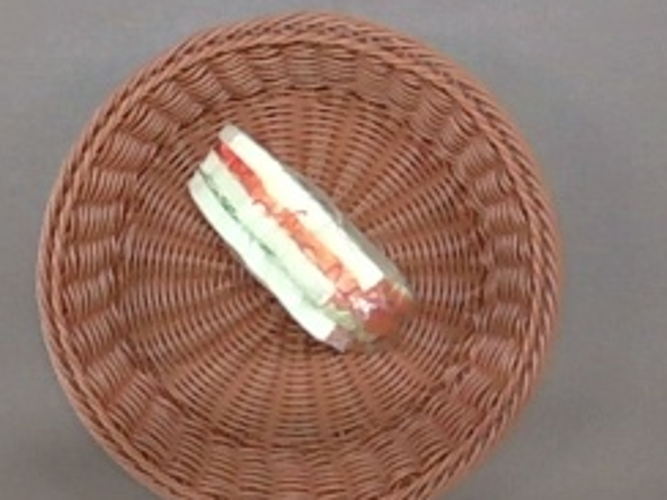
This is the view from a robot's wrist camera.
Suppose the sandwich and the basket at <118, 362> traded containers that were each made to measure. Which would end up not fitting, the sandwich or the basket at <118, 362>? -> the basket
With a close-up lens at one fixed working distance, which of the basket at <118, 362> or the sandwich would take less scanning to image completely? -> the sandwich
If the robot shifts sideways to the camera's right, does it go toward or away from the basket at <118, 362>? -> away from
